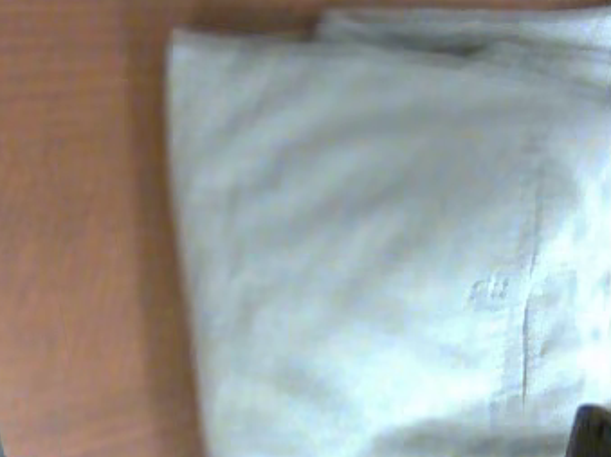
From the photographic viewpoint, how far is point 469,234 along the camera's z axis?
10.92 inches

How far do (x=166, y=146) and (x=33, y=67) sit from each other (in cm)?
6.2

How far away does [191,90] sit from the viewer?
0.777 ft

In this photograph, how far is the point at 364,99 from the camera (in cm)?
25.9

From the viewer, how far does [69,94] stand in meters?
0.243

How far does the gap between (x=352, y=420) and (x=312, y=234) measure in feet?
0.295

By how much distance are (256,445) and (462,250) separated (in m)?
0.129

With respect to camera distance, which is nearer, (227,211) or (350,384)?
(227,211)

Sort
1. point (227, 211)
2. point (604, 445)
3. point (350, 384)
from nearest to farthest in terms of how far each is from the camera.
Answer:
point (604, 445), point (227, 211), point (350, 384)

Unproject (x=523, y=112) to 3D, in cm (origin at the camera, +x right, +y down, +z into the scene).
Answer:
(10.4, -5.6, 28.2)

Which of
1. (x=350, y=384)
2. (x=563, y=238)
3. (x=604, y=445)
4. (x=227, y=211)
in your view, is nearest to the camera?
(x=604, y=445)

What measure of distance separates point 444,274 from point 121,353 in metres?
0.153

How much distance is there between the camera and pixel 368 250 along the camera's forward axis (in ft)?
0.860

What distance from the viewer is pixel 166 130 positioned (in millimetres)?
238

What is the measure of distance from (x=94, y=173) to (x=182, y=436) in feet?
0.426

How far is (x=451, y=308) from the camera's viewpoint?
0.918ft

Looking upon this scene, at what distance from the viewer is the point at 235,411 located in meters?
0.252

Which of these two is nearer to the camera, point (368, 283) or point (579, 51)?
point (368, 283)

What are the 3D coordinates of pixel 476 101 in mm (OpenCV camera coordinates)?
(80, -59, 276)

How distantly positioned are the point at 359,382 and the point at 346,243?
0.216 feet

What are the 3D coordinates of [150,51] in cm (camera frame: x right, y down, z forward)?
(-6.7, -7.6, 25.1)

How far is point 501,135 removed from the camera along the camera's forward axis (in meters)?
0.279

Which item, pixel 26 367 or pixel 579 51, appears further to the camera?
pixel 579 51
